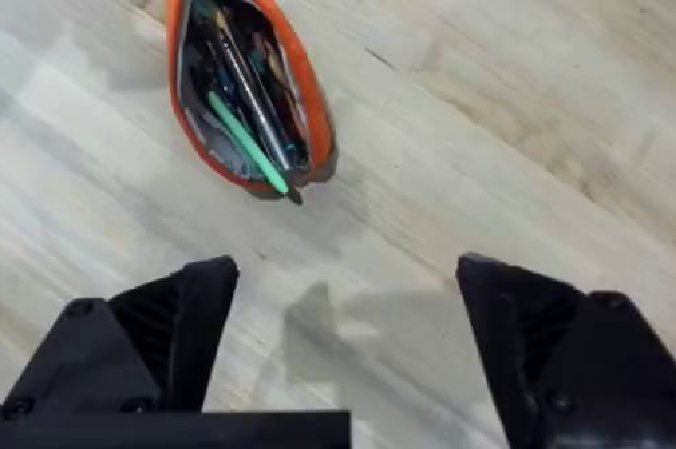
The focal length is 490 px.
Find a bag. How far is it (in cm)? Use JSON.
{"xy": [246, 95], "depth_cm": 39.8}
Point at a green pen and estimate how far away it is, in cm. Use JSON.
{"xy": [249, 144], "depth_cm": 39.6}
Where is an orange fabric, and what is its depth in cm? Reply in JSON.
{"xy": [300, 66], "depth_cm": 35.2}
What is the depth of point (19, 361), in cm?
43.2
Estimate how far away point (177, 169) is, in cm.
44.5
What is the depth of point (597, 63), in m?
0.45
